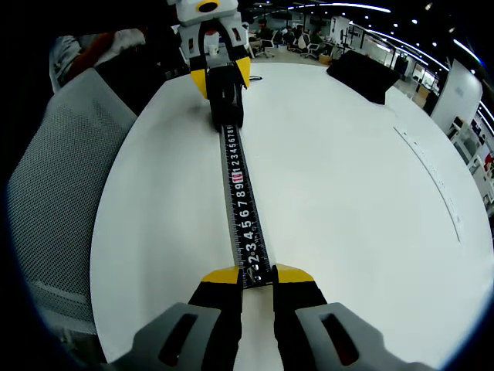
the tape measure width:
0.026 m
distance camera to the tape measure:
0.134 m
